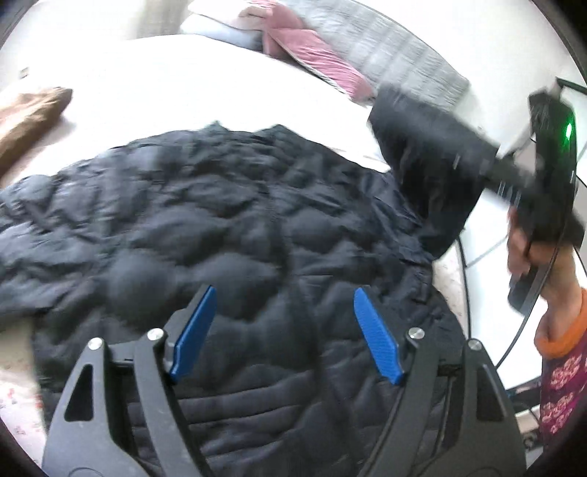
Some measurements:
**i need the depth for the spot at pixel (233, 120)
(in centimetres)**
45.1

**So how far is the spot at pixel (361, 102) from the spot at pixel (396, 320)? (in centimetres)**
135.1

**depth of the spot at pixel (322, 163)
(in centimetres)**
39.7

